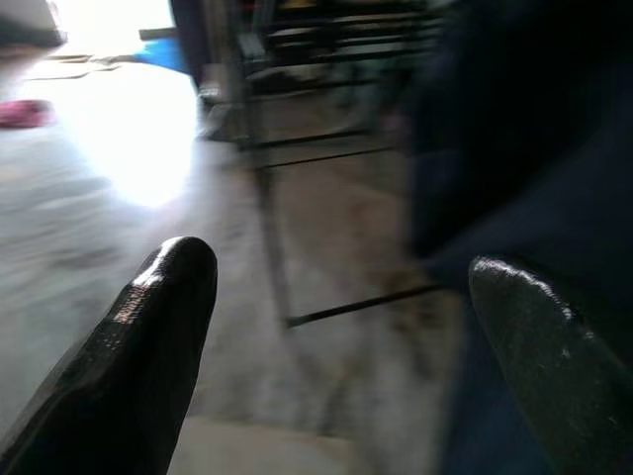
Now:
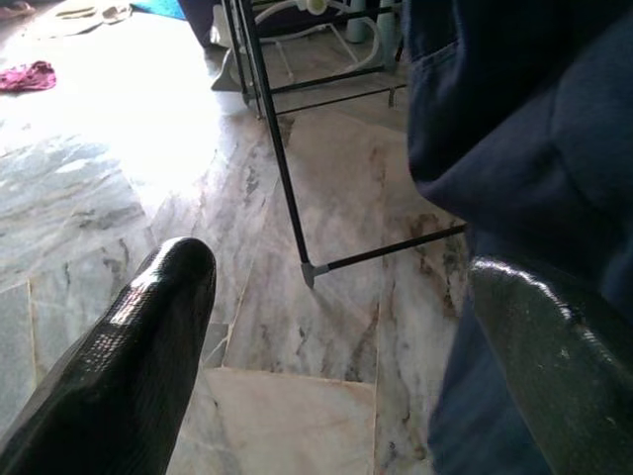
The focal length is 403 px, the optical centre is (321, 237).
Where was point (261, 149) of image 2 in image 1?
[246, 200]
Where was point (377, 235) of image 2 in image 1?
[354, 289]
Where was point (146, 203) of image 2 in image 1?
[126, 245]
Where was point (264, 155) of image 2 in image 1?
[249, 206]
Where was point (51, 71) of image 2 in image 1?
[43, 110]
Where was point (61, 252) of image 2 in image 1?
[32, 290]
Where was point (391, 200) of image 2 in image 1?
[368, 256]
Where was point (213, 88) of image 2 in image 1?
[205, 137]
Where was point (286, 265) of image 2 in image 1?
[262, 316]
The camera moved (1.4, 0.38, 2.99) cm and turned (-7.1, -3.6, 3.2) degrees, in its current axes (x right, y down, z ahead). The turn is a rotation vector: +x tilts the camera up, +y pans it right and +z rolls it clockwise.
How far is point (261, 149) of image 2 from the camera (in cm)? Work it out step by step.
In image 1: (246, 200)
Lens distortion: small
With the camera's turn undone = (246, 200) rotated by (7.1, 3.6, -3.2) degrees = (267, 153)
Disparity in x = 267 − 261 = 6 px, too small to triangulate
Depth ≈ 123.6 cm
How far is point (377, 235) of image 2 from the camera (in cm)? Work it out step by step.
In image 1: (354, 289)
Lens distortion: small
With the camera's turn undone = (354, 289) rotated by (7.1, 3.6, -3.2) degrees = (381, 236)
Disparity in x = 381 − 377 = 4 px, too small to triangulate
Depth ≈ 99.6 cm
